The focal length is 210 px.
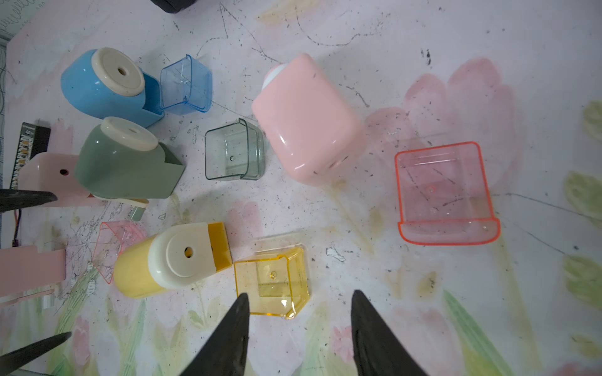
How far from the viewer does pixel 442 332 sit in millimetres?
158

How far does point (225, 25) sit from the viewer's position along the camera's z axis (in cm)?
26.4

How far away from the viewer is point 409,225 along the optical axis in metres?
0.171

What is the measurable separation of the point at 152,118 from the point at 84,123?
19.6 centimetres

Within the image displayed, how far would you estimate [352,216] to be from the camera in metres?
0.189

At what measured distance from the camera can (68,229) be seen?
1.204 ft

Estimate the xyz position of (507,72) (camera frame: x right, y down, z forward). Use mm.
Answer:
(154, -77, 154)

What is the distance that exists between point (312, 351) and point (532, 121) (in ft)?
0.799

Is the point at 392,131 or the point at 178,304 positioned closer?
the point at 392,131

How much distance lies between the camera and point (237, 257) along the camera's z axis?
232mm

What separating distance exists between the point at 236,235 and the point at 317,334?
12.2 centimetres

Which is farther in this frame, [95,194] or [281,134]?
[95,194]

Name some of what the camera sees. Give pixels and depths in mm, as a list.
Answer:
- pink sharpener [306,119]: 127 mm
- blue tray [185,86]: 256 mm
- grey tray [232,154]: 245 mm
- red tray [446,191]: 164 mm
- blue sharpener [104,88]: 228 mm
- yellow pencil sharpener [163,265]: 157 mm

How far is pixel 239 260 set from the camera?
21.5 cm

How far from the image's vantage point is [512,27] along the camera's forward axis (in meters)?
0.155

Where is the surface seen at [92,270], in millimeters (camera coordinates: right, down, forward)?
(-326, 127, 333)

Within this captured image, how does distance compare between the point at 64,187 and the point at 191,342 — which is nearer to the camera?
the point at 191,342

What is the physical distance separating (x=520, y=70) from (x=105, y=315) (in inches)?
21.24
